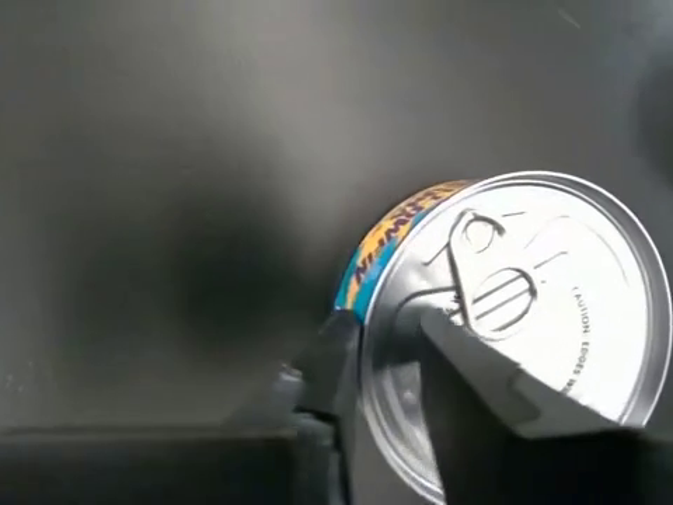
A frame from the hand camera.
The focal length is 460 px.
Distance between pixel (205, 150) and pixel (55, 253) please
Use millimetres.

~46 millimetres

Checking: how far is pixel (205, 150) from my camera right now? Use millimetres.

Its depth is about 121 millimetres.

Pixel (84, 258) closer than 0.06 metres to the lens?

no

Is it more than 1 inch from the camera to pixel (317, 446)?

yes

